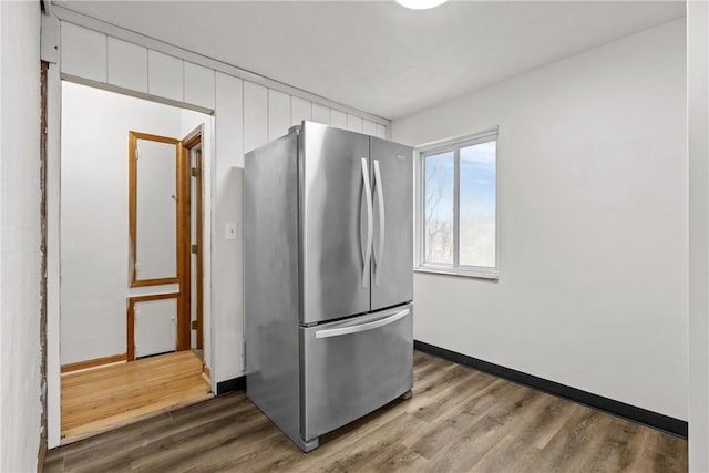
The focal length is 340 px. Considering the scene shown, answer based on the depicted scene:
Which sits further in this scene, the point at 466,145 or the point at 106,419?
the point at 466,145

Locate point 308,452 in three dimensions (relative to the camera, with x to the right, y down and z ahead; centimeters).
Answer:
(-25, 117, 186)

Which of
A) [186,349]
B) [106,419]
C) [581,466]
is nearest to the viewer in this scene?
[581,466]

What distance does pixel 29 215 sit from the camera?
1.24 metres

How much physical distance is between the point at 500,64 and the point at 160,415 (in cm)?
334

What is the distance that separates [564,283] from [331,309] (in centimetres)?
168

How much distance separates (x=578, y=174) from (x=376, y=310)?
167cm

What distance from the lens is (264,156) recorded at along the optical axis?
225 centimetres

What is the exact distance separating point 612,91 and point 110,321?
168 inches

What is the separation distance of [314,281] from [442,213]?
1916mm

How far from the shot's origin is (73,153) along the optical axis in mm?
2920

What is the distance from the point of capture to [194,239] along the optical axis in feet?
11.3

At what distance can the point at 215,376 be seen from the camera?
247 centimetres

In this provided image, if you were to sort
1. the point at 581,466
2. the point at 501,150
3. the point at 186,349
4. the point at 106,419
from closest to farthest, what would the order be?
the point at 581,466 → the point at 106,419 → the point at 501,150 → the point at 186,349

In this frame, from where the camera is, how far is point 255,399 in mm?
2354

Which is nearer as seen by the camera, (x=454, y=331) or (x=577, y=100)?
(x=577, y=100)

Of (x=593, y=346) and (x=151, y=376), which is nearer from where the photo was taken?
(x=593, y=346)

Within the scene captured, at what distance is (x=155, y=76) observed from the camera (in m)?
2.19

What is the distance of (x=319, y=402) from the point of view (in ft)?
6.28

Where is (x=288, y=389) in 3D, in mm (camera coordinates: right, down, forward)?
(-382, 886, 1996)

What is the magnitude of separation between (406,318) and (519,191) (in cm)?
133

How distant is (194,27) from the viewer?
203cm

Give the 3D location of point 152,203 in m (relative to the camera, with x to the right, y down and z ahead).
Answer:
(-1.94, -0.32, 3.31)
